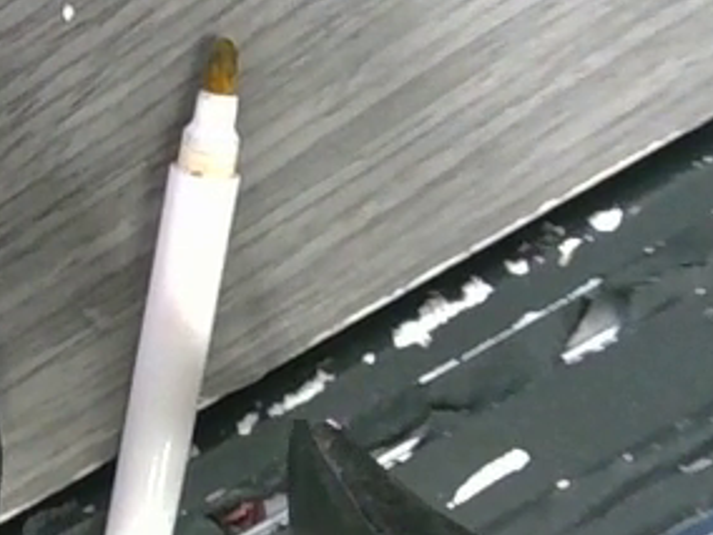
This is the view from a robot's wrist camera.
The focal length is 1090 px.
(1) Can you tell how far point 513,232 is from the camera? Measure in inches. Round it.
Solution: 6 inches
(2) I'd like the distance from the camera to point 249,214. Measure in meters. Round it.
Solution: 0.15 meters
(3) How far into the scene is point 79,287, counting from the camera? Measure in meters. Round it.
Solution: 0.14 meters
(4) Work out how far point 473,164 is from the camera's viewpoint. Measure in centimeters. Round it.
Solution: 15 centimeters
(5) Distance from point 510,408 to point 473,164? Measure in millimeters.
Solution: 40 millimeters
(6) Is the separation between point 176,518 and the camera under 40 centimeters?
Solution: Yes
